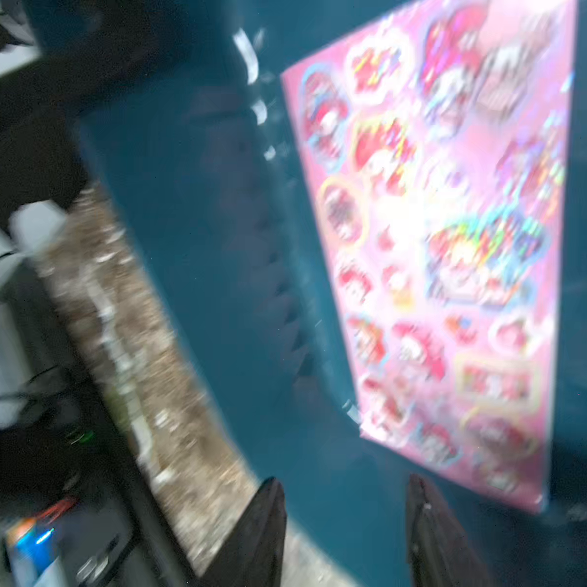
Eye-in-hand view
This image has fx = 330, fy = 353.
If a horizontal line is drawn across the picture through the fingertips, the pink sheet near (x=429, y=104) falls above it.
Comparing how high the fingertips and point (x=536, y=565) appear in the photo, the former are higher.
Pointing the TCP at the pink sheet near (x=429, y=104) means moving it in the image up.
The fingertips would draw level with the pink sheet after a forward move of 56mm.
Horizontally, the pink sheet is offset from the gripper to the right.
